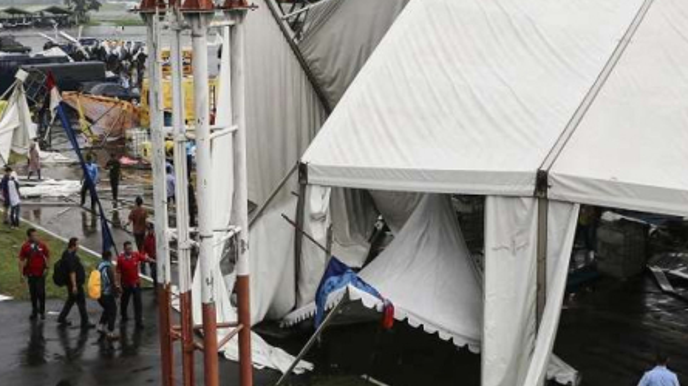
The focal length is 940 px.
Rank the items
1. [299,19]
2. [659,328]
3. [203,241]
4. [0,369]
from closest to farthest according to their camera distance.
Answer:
1. [203,241]
2. [0,369]
3. [659,328]
4. [299,19]

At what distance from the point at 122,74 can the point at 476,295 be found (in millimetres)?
49947

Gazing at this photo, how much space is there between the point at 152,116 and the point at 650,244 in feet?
46.0

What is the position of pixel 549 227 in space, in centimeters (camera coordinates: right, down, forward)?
(264, 45, 1230)

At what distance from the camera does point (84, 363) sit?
13974 mm

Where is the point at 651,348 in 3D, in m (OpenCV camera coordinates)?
(4.86, 2.46, 15.22)

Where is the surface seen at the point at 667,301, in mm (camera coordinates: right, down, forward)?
(5904, 1995, 17621)

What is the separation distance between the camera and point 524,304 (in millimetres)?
12471

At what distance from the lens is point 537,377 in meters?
12.0

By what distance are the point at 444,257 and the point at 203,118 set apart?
6.75 metres

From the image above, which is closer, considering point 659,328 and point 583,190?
point 583,190

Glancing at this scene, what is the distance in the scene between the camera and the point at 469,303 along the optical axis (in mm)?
13328

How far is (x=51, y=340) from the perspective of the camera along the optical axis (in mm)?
14920

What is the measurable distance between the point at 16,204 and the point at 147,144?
34.0ft

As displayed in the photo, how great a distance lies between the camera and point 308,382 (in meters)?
13.5

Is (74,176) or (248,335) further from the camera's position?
(74,176)

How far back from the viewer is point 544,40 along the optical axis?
1459 cm

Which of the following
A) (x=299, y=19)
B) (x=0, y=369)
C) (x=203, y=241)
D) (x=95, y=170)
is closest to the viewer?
(x=203, y=241)

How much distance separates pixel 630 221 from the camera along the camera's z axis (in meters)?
19.5

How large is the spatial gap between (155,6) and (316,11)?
35.6ft

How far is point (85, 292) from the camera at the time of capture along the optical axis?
54.5ft

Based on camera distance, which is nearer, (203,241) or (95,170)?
(203,241)

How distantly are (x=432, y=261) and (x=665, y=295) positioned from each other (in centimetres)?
628
